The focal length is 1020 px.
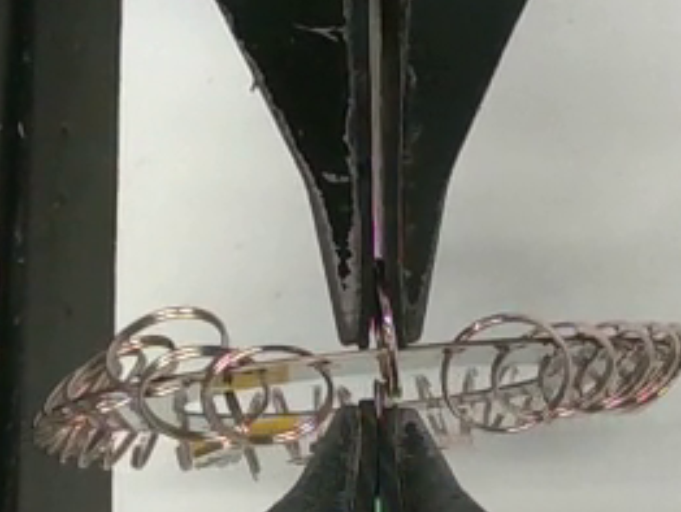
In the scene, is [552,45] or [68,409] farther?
[552,45]

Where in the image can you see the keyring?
[573, 367]

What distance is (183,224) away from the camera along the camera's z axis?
375 mm

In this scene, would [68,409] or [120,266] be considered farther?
[120,266]

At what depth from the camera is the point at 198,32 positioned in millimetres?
395

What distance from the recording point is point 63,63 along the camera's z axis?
1.304 feet

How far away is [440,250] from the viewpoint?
37.7cm

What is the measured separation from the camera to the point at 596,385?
19.9 cm

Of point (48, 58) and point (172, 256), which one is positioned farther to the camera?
point (48, 58)

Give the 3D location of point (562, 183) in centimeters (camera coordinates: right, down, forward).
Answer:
(8.5, -2.7, 38.6)

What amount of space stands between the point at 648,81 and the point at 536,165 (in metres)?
0.06

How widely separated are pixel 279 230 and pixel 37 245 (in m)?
0.09

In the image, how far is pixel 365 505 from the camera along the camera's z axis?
0.10 m

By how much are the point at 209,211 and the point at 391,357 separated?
0.21m

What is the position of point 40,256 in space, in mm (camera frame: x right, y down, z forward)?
(-109, 0, 376)

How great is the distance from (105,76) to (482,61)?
0.29m

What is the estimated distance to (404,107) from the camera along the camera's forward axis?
0.432 feet

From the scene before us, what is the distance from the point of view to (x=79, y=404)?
0.21 m
